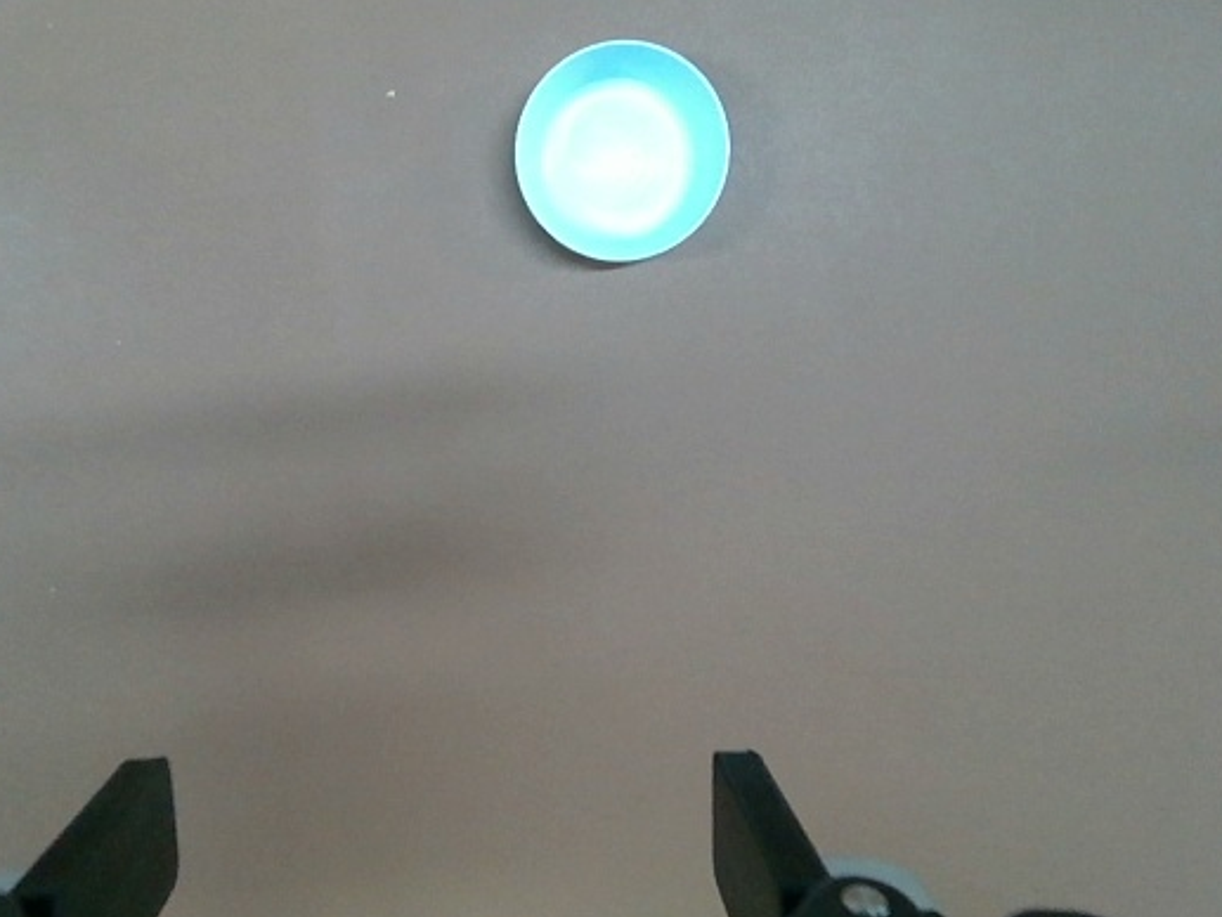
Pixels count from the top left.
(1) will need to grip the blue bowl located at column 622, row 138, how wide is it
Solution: About 12.4 centimeters.
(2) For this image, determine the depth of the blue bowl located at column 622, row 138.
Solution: The depth is 54.9 centimeters.
